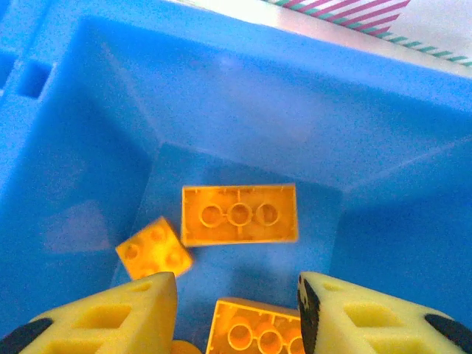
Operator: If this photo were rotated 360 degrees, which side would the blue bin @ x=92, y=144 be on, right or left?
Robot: Left
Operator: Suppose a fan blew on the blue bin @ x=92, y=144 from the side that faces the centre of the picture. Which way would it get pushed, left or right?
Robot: Left
